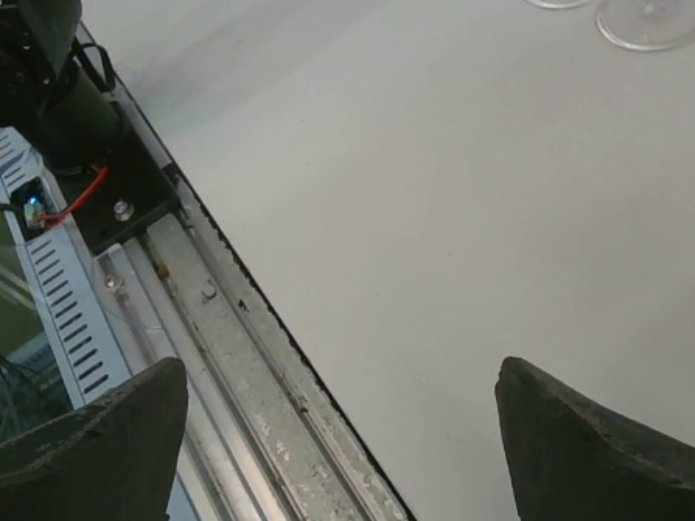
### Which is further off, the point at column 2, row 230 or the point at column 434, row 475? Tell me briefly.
The point at column 2, row 230.

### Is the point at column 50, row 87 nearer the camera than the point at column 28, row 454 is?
no

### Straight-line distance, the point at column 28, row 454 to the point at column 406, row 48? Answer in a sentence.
My estimate is 41.7 centimetres.

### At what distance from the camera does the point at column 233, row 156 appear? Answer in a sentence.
Its depth is about 43.8 centimetres.

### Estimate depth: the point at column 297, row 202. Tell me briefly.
About 40.0 centimetres.

